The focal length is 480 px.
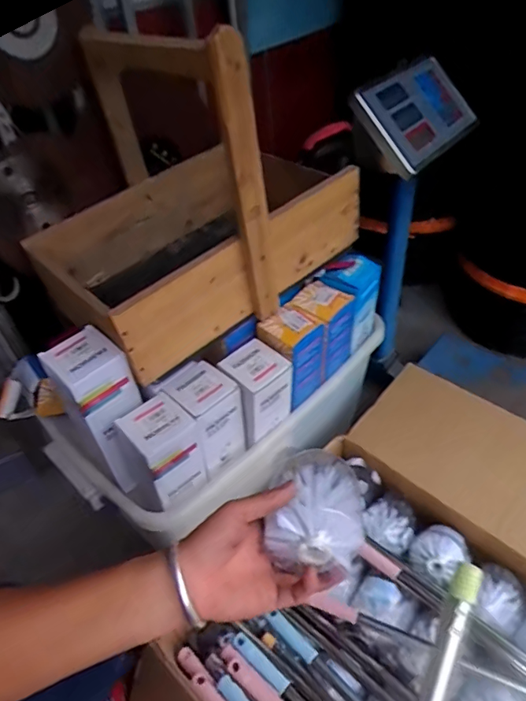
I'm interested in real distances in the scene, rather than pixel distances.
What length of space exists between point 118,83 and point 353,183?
39.5 cm

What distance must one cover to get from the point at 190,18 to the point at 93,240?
0.412 metres

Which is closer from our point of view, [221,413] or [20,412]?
[221,413]

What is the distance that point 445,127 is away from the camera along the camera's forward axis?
75.2cm

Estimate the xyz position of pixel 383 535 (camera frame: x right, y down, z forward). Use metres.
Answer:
(0.190, 0.290, 0.757)

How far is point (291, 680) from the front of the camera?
67.1 centimetres

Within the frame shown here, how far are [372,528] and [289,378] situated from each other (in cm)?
27.8

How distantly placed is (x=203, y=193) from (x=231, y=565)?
0.700m

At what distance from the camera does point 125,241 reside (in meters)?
0.849

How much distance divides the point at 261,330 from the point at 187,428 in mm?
188

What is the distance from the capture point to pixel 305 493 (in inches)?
16.02

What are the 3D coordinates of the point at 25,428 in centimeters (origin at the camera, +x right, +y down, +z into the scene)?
(-62.6, 20.6, 126.9)

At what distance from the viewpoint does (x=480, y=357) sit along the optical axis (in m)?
1.160

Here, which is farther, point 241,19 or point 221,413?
point 241,19

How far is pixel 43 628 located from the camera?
32.6cm

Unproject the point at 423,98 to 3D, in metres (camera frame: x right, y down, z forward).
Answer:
(0.248, -0.389, 0.745)

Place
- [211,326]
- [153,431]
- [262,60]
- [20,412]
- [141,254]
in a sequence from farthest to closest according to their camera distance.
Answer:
[262,60] > [141,254] > [20,412] > [211,326] > [153,431]

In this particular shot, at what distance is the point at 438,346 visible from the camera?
1172mm

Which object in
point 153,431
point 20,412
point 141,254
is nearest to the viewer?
point 153,431

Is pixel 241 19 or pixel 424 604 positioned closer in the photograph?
pixel 424 604

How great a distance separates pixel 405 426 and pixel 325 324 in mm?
267

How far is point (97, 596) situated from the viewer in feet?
1.127

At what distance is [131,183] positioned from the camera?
87.7 centimetres
